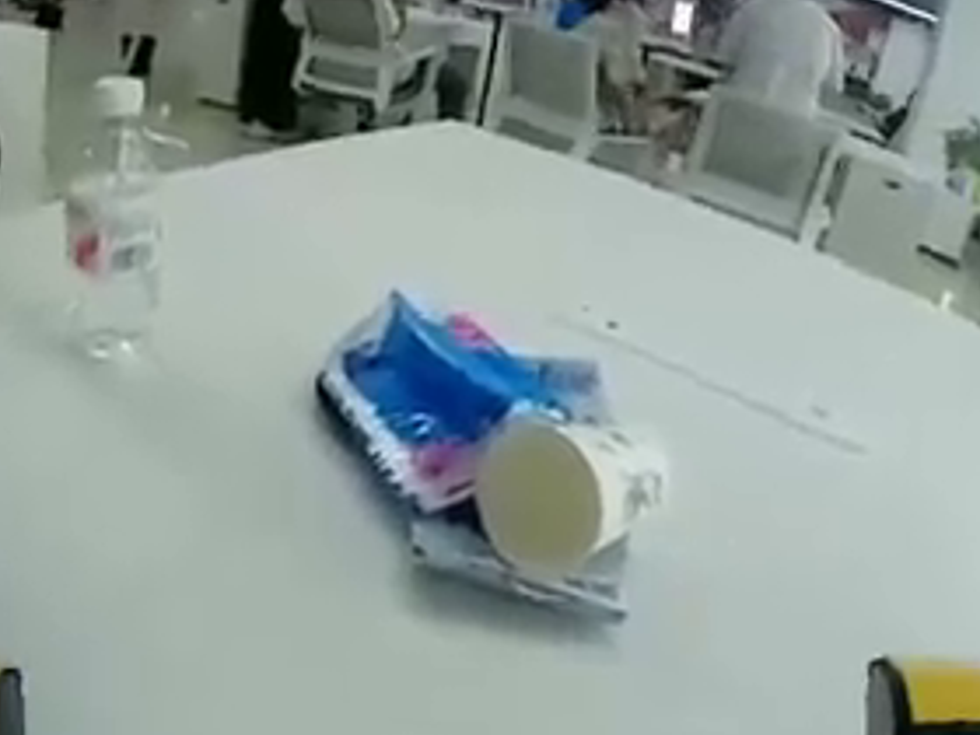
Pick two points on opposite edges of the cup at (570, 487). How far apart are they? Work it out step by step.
True size: about 6.8 cm
Endpoints: (557, 575), (580, 426)
Apparent size = sqrt((580 - 557)^2 + (575 - 426)^2) = 151 px
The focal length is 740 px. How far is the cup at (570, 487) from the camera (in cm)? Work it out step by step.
Depth = focal length * true size / apparent size = 740 * 6.8 / 151 = 33.3 cm
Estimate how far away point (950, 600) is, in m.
0.380
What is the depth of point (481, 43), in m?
3.643
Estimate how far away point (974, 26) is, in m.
3.924
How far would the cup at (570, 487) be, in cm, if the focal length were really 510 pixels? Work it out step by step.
Depth = focal length * true size / apparent size = 510 * 6.8 / 151 = 23.0 cm
